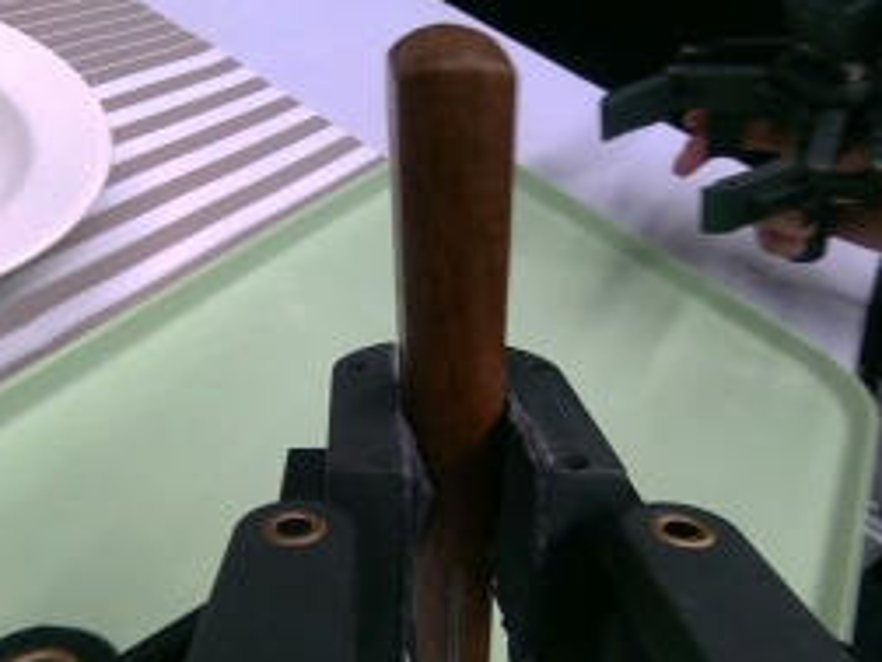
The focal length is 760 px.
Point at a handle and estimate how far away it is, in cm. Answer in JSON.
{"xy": [453, 82], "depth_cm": 7.0}
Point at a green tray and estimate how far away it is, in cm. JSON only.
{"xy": [47, 513], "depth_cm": 22.5}
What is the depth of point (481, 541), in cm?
9.5
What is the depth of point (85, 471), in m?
0.238
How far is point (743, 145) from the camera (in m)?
0.411
